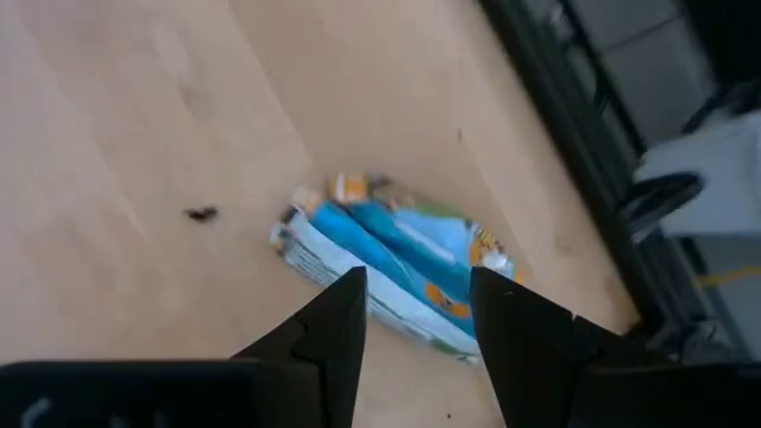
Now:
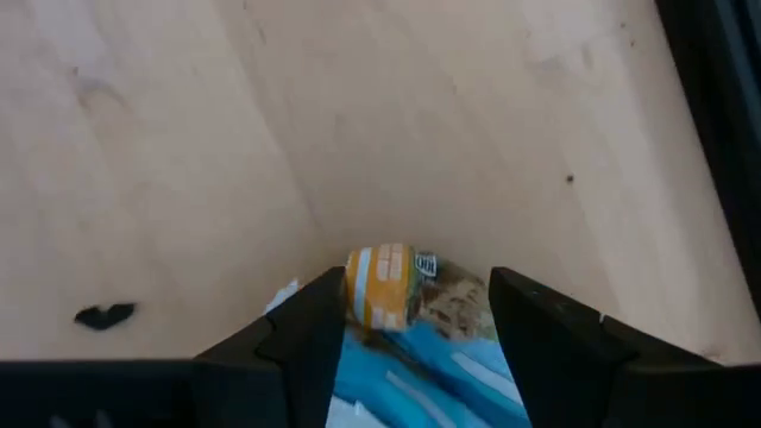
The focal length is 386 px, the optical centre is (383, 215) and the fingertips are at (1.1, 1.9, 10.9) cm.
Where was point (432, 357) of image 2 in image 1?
[382, 223]
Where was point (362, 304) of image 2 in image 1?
[341, 193]
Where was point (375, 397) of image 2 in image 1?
[350, 234]
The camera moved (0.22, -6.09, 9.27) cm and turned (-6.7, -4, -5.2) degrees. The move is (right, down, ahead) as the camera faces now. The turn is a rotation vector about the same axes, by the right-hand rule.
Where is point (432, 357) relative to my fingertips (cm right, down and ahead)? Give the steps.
In image 1: (382, 223)
Lens distortion: small
Without the rotation = (382, 223) rotated by (6.7, 4, 5.2) degrees = (410, 179)
Disparity in y = 179 - 357 = -178 px
Pixels from centre = 179 - 215 = -36 px
Depth = (focal length * move down - pixels from centre * move ahead) / disparity = (386 * (-6.09) - (-36) * 9.27) / (-178) = (-2350.74 - (-333.72)) / (-178) = -2017.02 / (-178) = 11.3 cm
Right of the camera = (x - centre x) * depth / focal length = (432 - 383) * 11.3 / 386 = 1.4 cm
Down from the camera = (y - centre y) * depth / focal length = (357 - 215) * 11.3 / 386 = 4.2 cm
Offset = (right, down, depth) - fingertips = (1.4, 4.2, 11.3) - (1.1, 1.9, 10.9) = (0.3, 2.3, 0.4) cm
Would closing now pinch that exact spot? no
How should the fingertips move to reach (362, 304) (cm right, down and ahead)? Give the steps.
In image 1: (341, 193)
Lens distortion: small
Without the rotation = (341, 193) rotated by (6.7, 4, 5.2) degrees = (372, 145)
Disparity in y = 145 - 304 = -159 px
Pixels from centre = 145 - 215 = -70 px
Depth = (focal length * move down - pixels from centre * move ahead) / disparity = (386 * (-6.09) - (-70) * 9.27) / (-159) = (-2350.74 - (-648.9)) / (-159) = -1701.84 / (-159) = 10.7 cm
Right of the camera = (x - centre x) * depth / focal length = (362 - 383) * 10.7 / 386 = -0.6 cm
Down from the camera = (y - centre y) * depth / focal length = (304 - 215) * 10.7 / 386 = 2.5 cm
Offset = (right, down, depth) - fingertips = (-0.6, 2.5, 10.7) - (1.1, 1.9, 10.9) = (-1.7, 0.6, -0.2) cm
Would closing now pinch that exact spot? yes
